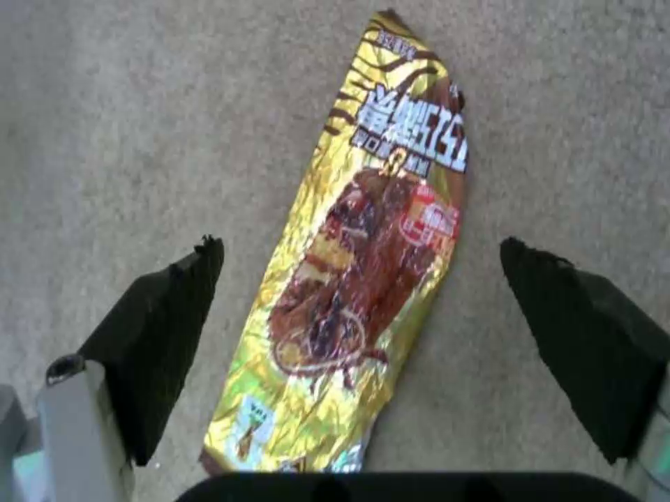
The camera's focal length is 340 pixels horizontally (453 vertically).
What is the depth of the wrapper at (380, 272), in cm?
15.1
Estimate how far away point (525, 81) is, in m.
0.140
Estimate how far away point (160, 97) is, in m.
0.217
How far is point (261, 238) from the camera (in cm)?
18.5
